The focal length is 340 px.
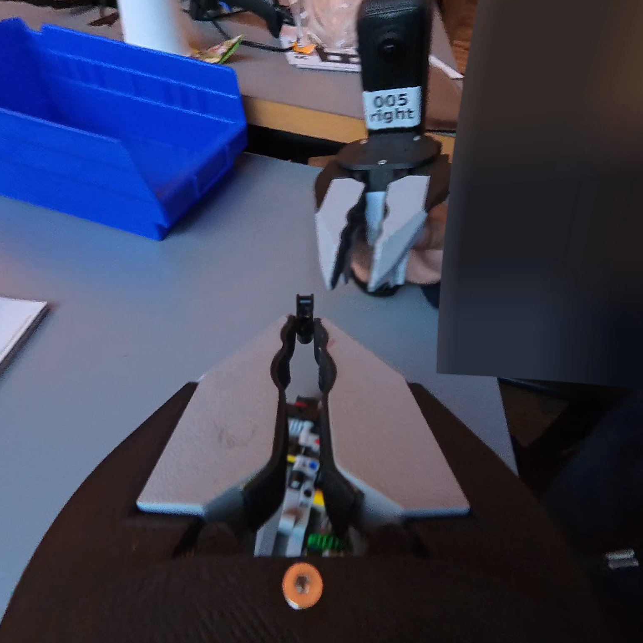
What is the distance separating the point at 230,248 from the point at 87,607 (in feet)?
1.136

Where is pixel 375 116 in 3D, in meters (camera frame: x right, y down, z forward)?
(0.039, -0.153, 0.273)

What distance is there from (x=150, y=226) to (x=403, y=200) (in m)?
0.248

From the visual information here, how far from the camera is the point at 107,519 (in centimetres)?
5.7

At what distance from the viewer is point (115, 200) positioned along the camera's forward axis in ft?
1.050

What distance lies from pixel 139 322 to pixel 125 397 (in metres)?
0.072

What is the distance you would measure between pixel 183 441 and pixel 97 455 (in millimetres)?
186

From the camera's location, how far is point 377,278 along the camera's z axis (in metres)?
0.192

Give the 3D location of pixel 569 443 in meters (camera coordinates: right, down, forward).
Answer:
(0.298, 0.150, 0.410)

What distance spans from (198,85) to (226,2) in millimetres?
334

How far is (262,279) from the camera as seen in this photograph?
1.113ft

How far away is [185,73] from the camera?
16.50 inches

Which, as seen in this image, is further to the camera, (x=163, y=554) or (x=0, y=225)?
(x=0, y=225)

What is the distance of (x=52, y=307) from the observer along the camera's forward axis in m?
0.278

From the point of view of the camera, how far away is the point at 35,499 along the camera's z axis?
18.5 centimetres

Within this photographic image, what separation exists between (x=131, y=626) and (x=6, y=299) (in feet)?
1.100

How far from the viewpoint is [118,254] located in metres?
0.331

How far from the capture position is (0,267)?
0.976 ft

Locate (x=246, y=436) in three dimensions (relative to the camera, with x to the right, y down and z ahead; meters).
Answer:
(-0.018, 0.027, 0.076)

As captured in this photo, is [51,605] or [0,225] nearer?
[51,605]
